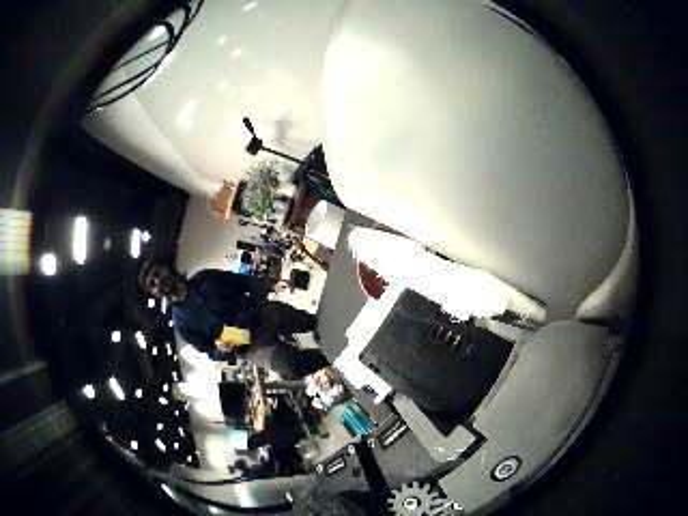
Query: Under 50 cm from the camera, the surface at <228, 153>?
Result: No.
Query: Distance from camera: which is greater, the surface at <241, 259> or the surface at <213, 302>?
Result: The surface at <241, 259>.
Query: does the surface at <342, 211> sit further than 90 cm away from the lens
Result: Yes.
Query: The surface at <280, 185> and the surface at <323, 175>: which is further from the camera?
Result: The surface at <280, 185>.
Query: Please report the distance between the lens and the surface at <330, 209>.
Result: 105.0 cm.
Query: Give the 3D distance separating the surface at <213, 302> and the surface at <330, 209>.
Result: 85.7 cm.
Query: dist the surface at <342, 211> to the surface at <280, 185>?
Result: 54.3 cm.
